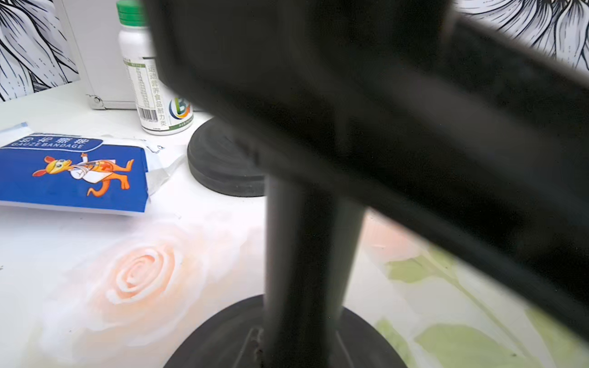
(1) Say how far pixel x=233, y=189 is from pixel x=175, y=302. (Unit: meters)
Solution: Somewhere around 0.086 m.
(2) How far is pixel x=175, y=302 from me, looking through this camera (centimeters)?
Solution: Maybe 16.8 cm.
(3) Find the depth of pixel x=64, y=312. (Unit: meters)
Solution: Estimated at 0.164 m.
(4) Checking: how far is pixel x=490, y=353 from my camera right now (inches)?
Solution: 5.9 in from the camera.
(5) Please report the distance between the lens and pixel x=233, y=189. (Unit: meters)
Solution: About 0.231 m.
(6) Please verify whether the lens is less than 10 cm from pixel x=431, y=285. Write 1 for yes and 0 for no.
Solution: 0
